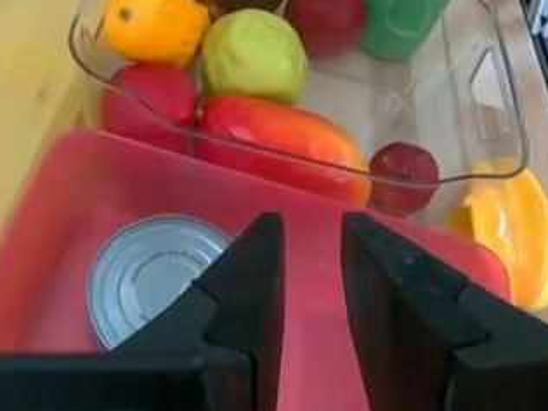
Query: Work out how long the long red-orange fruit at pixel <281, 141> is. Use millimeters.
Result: It's about 105 mm long.
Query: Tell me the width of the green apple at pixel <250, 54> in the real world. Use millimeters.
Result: Just about 70 mm.
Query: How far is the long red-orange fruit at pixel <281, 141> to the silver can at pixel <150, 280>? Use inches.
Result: Somewhere around 4.3 in.
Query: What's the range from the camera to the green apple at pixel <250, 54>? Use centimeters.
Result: Roughly 35.8 cm from the viewpoint.
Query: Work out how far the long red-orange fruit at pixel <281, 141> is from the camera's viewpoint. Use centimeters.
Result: Looks like 33.3 cm.
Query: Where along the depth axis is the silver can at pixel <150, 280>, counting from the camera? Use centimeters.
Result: Looks like 29.0 cm.
